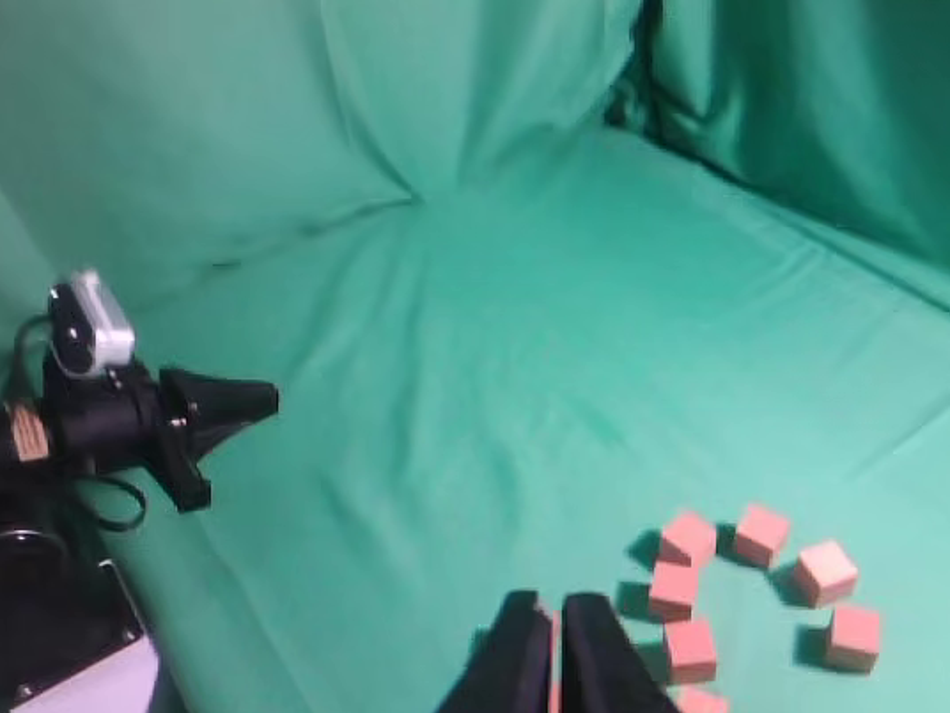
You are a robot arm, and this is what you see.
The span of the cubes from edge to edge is 3.1 cm.
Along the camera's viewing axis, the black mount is 53.2 cm out.
